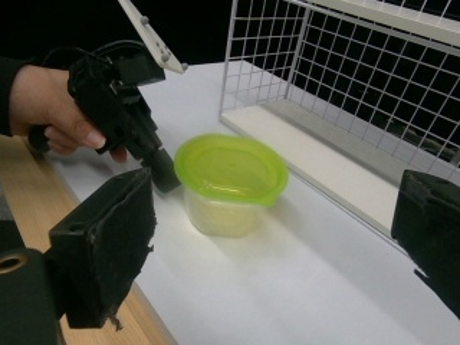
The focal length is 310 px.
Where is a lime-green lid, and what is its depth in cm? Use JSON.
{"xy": [229, 167], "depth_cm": 32.2}
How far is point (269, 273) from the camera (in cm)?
27.2
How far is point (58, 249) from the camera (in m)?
0.062
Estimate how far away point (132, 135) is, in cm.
27.6
